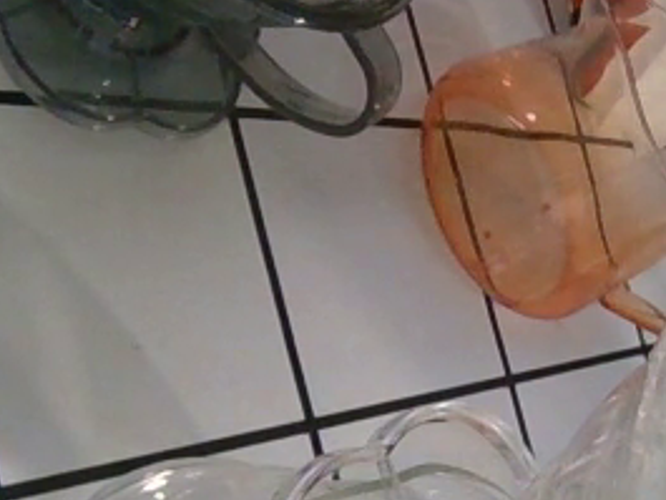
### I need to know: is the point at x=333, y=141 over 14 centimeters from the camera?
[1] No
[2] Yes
[2] Yes

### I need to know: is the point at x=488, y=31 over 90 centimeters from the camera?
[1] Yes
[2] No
[2] No

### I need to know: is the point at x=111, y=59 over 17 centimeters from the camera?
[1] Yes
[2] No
[1] Yes

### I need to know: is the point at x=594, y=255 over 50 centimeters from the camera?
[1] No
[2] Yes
[1] No

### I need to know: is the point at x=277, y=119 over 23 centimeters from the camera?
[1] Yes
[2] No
[1] Yes

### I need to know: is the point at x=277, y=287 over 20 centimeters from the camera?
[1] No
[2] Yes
[2] Yes

